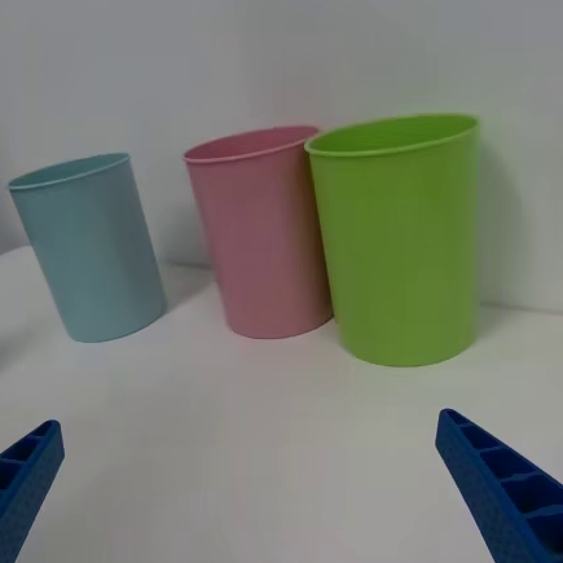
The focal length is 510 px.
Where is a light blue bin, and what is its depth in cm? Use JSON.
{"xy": [91, 249], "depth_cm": 60.9}
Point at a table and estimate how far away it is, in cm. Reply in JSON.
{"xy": [254, 489], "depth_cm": 40.9}
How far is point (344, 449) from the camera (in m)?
0.428
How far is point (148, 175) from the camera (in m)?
0.824
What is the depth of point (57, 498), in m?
0.436
